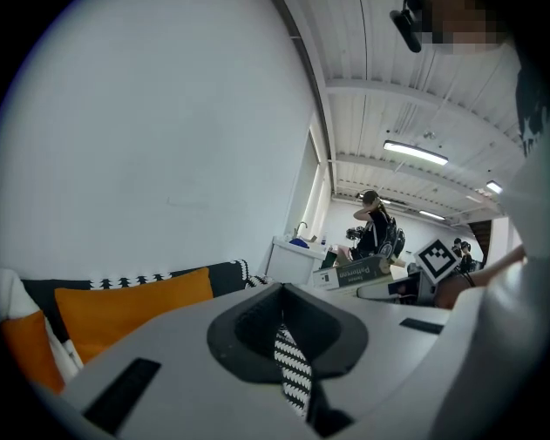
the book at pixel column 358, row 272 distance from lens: 25.0 cm
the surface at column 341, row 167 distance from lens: 337.4 cm
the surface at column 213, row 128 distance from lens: 47.5 cm
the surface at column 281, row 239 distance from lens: 127.3 cm
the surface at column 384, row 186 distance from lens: 337.3 cm
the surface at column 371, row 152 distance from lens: 221.9 cm
